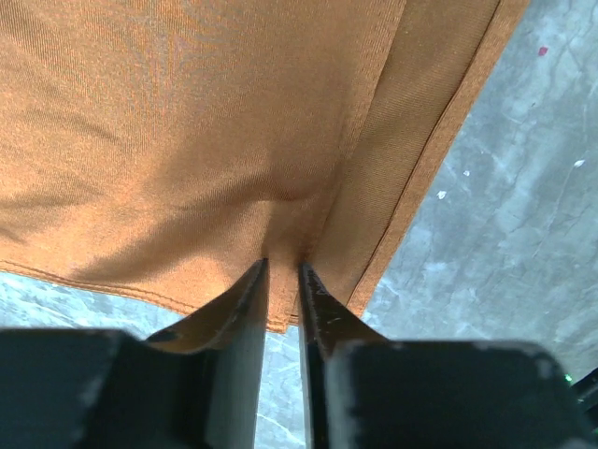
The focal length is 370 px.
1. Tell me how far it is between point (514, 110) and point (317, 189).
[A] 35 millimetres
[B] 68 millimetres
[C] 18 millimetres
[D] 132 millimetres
[B]
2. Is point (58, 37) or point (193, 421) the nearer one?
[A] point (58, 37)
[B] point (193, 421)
[B]
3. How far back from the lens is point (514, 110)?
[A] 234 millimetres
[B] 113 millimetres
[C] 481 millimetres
[B]
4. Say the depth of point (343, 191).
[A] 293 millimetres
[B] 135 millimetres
[B]
